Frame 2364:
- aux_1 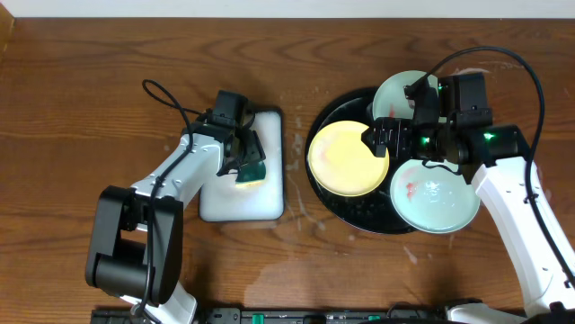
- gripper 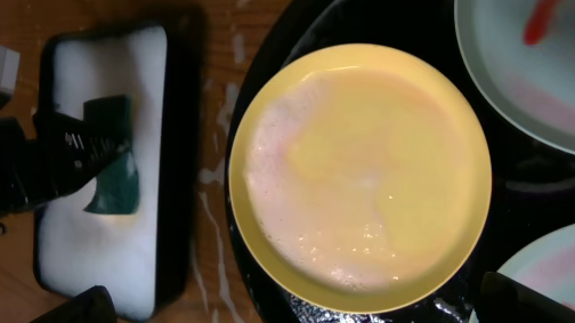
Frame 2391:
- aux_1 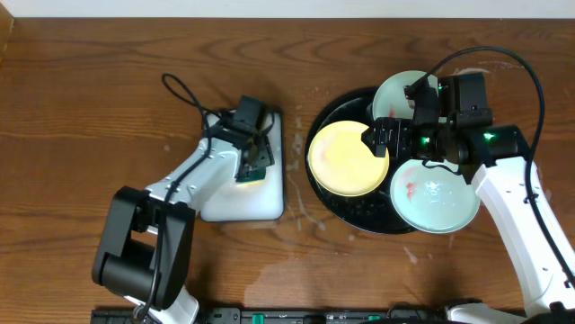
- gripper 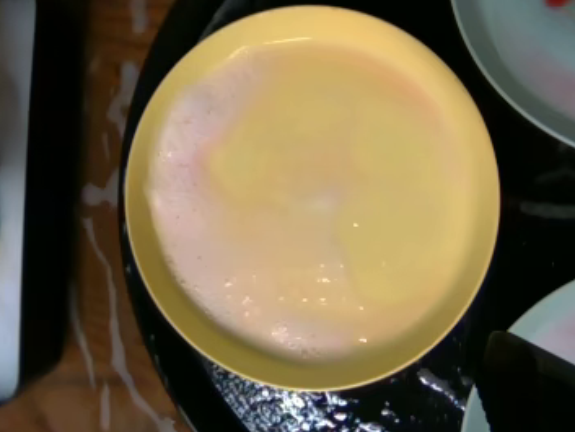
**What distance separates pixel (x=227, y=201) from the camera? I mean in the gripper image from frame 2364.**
It's roughly 0.301 m from the lens.

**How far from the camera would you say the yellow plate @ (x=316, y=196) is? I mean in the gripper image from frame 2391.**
Close to 0.270 m.

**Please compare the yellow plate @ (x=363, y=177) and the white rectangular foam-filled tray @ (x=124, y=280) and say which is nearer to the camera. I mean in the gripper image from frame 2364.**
It looks like the yellow plate is nearer.

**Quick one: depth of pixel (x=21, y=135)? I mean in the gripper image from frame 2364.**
Roughly 0.267 m.

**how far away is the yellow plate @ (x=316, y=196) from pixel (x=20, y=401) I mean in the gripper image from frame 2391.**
About 0.260 m, straight-line.

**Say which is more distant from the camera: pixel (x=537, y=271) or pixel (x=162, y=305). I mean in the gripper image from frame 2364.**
Farther: pixel (x=162, y=305)

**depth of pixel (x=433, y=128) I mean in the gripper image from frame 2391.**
Its depth is about 0.247 m.

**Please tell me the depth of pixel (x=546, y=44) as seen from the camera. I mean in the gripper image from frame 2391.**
It's 0.229 m away.

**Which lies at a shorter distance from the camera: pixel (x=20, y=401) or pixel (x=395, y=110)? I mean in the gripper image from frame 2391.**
It looks like pixel (x=395, y=110) is nearer.

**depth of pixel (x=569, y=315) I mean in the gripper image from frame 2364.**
Maybe 0.068 m.

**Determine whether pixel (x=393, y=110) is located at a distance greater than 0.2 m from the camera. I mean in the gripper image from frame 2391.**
yes

